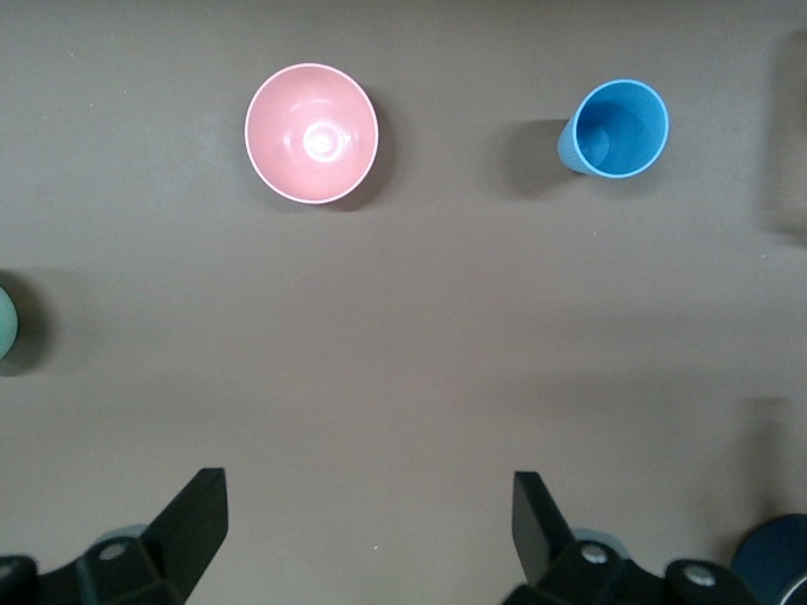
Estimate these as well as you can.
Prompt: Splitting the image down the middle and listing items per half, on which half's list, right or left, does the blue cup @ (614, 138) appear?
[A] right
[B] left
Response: [A]

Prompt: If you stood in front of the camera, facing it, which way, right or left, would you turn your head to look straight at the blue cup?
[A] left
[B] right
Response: [A]

